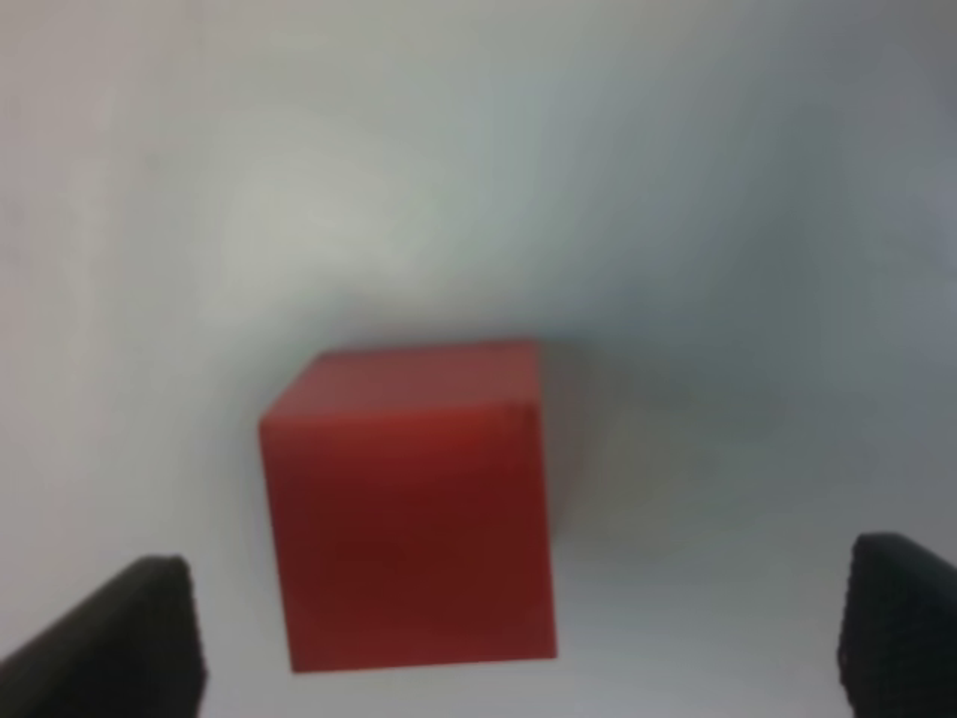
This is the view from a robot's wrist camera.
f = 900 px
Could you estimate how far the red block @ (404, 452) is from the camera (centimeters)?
12.8 centimeters.
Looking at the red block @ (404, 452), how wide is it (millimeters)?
39 millimeters.
